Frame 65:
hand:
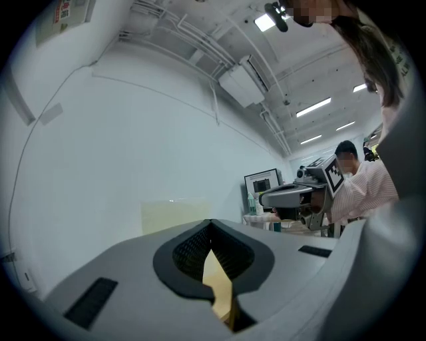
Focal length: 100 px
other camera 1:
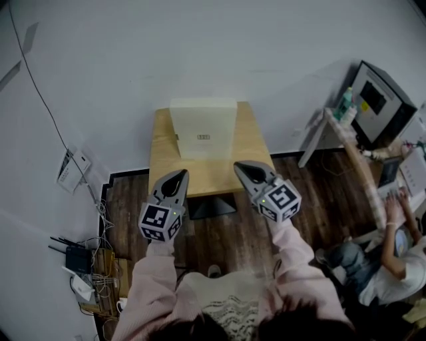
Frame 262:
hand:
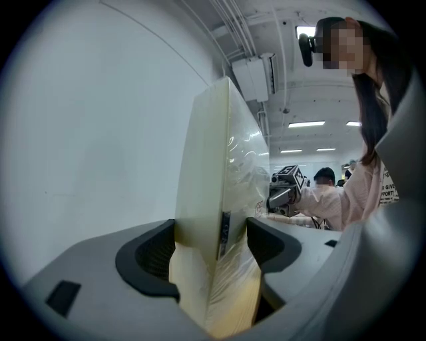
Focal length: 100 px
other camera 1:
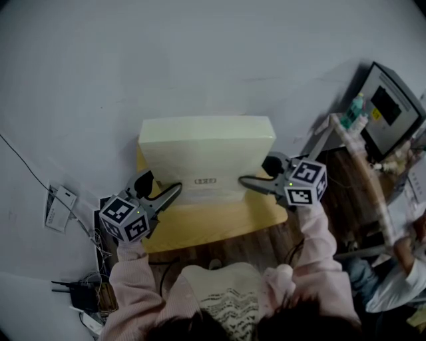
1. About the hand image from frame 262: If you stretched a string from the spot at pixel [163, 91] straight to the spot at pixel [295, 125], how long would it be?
The 3D distance between the spot at pixel [163, 91] and the spot at pixel [295, 125] comes to 393 centimetres.
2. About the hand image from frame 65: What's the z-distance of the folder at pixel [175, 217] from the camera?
From where the picture was taken, the folder at pixel [175, 217] is about 30 centimetres away.
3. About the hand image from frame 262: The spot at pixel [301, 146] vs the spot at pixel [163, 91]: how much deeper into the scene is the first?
Along the depth axis, the spot at pixel [301, 146] lies beyond the spot at pixel [163, 91] by 414 centimetres.
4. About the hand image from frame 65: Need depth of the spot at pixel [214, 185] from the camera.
In camera coordinates, the spot at pixel [214, 185] has a depth of 106 centimetres.
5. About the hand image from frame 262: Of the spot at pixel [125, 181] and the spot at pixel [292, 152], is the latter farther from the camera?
yes
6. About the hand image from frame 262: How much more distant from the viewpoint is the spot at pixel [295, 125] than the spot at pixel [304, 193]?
Taking the spot at pixel [304, 193] as the reference, the spot at pixel [295, 125] is farther away by 243 centimetres.
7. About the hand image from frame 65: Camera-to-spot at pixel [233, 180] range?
By my estimate, the spot at pixel [233, 180] is 132 centimetres from the camera.
